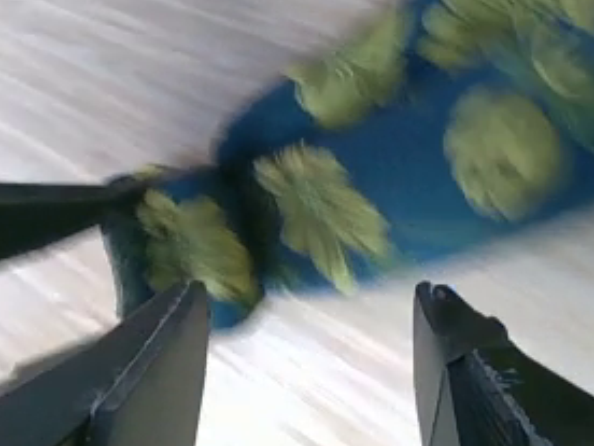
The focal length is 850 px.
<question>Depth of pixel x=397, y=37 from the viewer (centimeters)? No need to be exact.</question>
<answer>Approx. 17 centimeters</answer>
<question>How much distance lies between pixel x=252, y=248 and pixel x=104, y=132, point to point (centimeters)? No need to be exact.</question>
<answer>Approx. 9 centimeters</answer>
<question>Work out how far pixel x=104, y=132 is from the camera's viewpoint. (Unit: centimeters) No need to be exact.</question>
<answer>Approx. 27 centimeters</answer>
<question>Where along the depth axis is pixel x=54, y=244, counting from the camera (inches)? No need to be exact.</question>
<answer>Approx. 7 inches</answer>
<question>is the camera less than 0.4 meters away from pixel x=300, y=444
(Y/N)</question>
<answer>Y</answer>
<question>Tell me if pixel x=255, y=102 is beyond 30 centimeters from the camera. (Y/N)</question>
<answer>N</answer>
